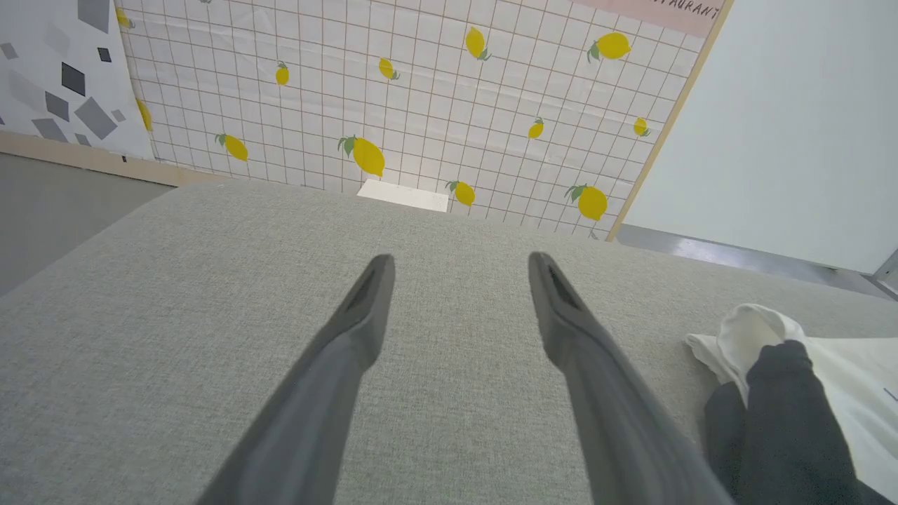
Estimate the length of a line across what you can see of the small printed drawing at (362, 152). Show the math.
Actual size ≈ 12.3 cm
Opposite edges: (344, 137), (382, 169)
Size in pixels = √((382 - 344)² + (169 - 137)²) = 50 px
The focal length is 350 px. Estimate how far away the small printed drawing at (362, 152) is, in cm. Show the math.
Distance = focal length · actual size / size in pixels = 350 · 12.3 / 50 = 86.1 cm
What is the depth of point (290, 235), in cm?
31.4
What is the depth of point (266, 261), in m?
0.28
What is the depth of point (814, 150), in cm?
98.7
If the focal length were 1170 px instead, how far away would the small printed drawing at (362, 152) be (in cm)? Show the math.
Distance = focal length · actual size / size in pixels = 1170 · 12.3 / 50 = 287.8 cm
